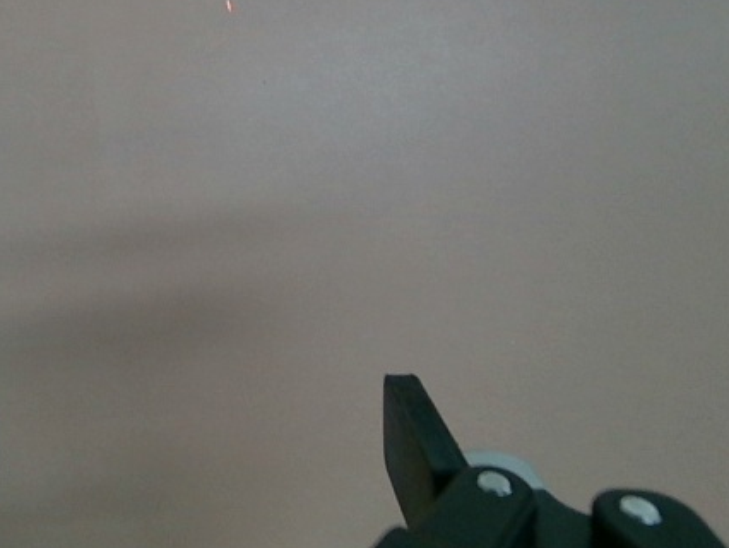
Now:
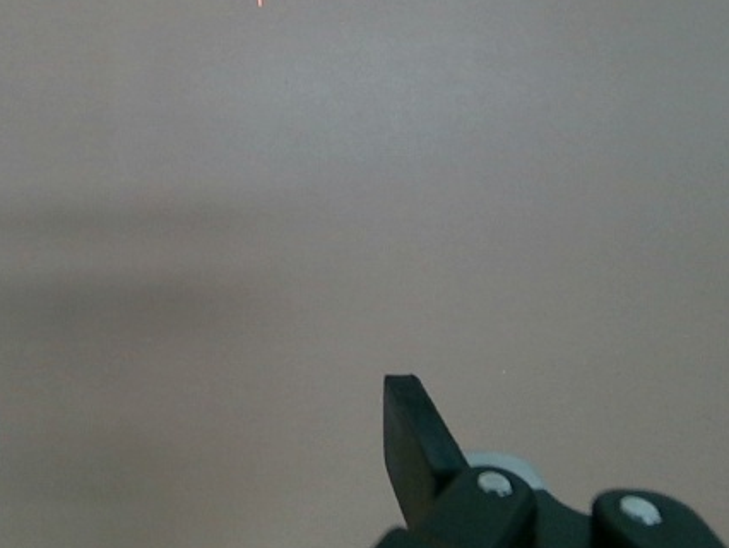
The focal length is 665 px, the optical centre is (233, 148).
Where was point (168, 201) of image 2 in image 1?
[162, 211]
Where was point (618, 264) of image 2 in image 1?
[613, 221]
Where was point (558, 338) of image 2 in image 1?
[562, 301]
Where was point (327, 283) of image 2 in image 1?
[328, 274]
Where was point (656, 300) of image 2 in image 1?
[654, 253]
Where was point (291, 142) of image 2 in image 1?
[276, 140]
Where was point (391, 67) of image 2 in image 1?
[364, 55]
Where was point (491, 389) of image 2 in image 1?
[503, 360]
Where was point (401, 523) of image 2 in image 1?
on the gripper
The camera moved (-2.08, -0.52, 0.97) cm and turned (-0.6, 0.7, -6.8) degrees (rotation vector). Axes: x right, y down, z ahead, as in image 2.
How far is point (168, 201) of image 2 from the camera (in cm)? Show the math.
Match in image 1: (162, 211)
Lens distortion: small
Corrected for the turn = (162, 211) rotated by (0.6, -0.7, 6.8) degrees = (147, 195)
Shift in x = 147 - 168 = -21 px
Pixels from centre = 147 - 233 = -86 px
Depth = (focal length * move right - pixels from centre * move ahead) / shift = (665 * (-2.08) - (-86) * 0.97) / (-21) = (-1383.2 - (-83.42)) / (-21) = -1299.78 / (-21) = 61.9 cm
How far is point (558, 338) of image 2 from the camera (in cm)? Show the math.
Match in image 1: (562, 301)
Lens distortion: small
Corrected for the turn = (562, 301) rotated by (0.6, -0.7, 6.8) degrees = (531, 330)
Shift in x = 531 - 558 = -27 px
Pixels from centre = 531 - 233 = 298 px
Depth = (focal length * move right - pixels from centre * move ahead) / shift = (665 * (-2.08) - 298 * 0.97) / (-27) = (-1383.2 - 289.06) / (-27) = -1672.26 / (-27) = 61.9 cm
